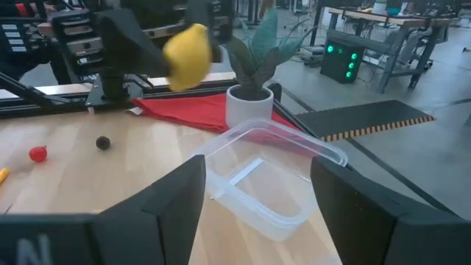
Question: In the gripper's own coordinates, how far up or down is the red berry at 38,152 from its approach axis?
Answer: 4.6 in down

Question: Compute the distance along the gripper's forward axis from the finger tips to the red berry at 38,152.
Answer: 10.3 in

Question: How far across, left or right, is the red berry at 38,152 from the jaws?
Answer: 13.4 in to the left

